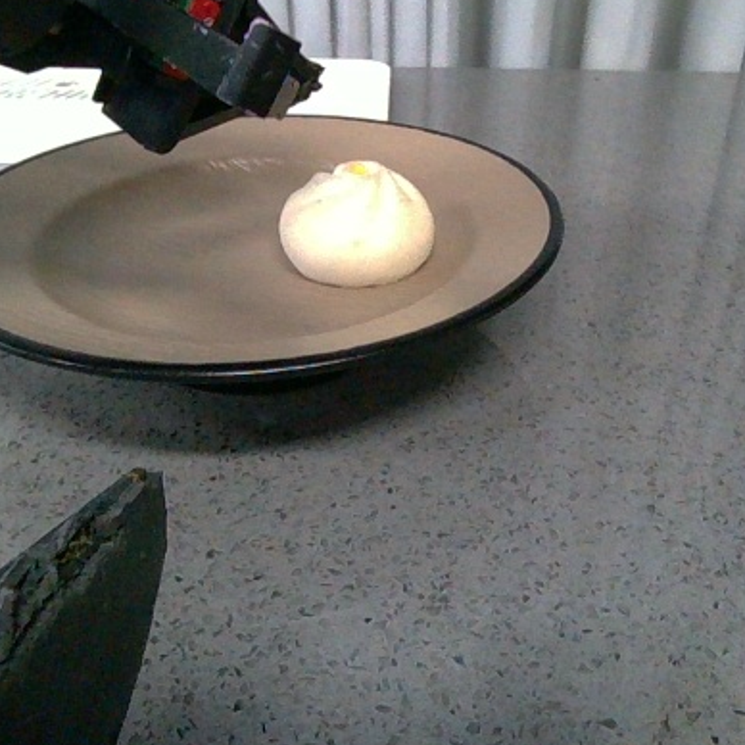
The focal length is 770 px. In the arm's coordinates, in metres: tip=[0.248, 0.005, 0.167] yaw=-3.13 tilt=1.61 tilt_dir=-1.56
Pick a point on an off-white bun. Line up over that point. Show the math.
Off-white bun: at (354, 225)
Where the gripper would land: below the picture
Gap right in the picture ≈ -0.024 m
Gap up in the picture ≈ 0.173 m
Picture right, in the arm's axes = (cos(yaw), sin(yaw)) = (cos(-3.13), sin(-3.13)) = (-1.000, -0.012)
Picture up, in the arm's axes = (-sin(yaw), cos(yaw)) = (0.012, -1.000)
Move = gap right * picture right + gap up * picture up = -0.024 * (-1.000, -0.012) + 0.173 * (0.012, -1.000) = (0.026, -0.173) m
New position = tip + move = (0.248, 0.005) + (0.026, -0.173) = (0.274, -0.168) m
Length of the move = sqrt(0.026^2 + (-0.173)^2) = 0.175 m
Lined up before moving (within 0.02 m)? 0.175 >= 0.02, so no
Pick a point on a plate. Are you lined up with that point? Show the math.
Plate: at (108, 256)
Where the gripper would land: below the picture
Gap right in the picture ≈ -0.121 m
Gap up in the picture ≈ 0.193 m
Picture right, in the arm's axes = (cos(yaw), sin(yaw)) = (cos(-3.13), sin(-3.13)) = (-1.000, -0.012)
Picture up, in the arm's axes = (-sin(yaw), cos(yaw)) = (0.012, -1.000)
Move = gap right * picture right + gap up * picture up = -0.121 * (-1.000, -0.012) + 0.193 * (0.012, -1.000) = (0.123, -0.192) m
New position = tip + move = (0.248, 0.005) + (0.123, -0.192) = (0.371, -0.187) m
Length of the move = sqrt(0.123^2 + (-0.192)^2) = 0.228 m
Lined up (within 0.02 m)? 0.228 >= 0.02, so no
